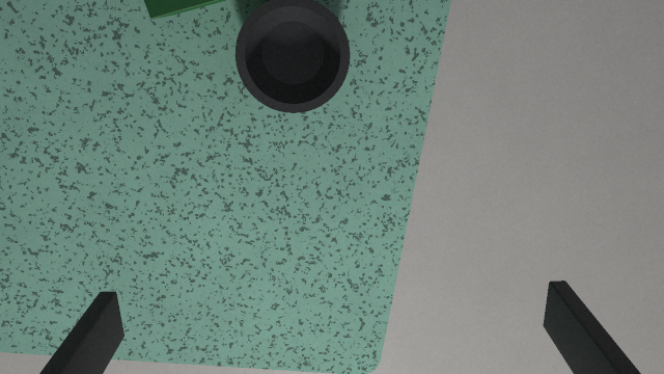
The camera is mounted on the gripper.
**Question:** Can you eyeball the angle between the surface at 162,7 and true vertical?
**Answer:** About 90 degrees

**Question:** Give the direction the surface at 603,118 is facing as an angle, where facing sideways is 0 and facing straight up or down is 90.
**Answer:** About 90 degrees

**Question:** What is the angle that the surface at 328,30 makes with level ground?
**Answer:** About 64 degrees

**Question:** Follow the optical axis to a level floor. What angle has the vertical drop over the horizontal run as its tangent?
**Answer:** About 70 degrees

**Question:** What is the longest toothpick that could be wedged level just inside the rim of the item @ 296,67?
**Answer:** About 4.5 cm

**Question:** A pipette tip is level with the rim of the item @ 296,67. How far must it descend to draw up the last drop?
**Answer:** About 1.4 cm

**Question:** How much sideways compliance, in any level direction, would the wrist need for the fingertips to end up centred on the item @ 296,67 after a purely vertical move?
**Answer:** About 3.6 cm

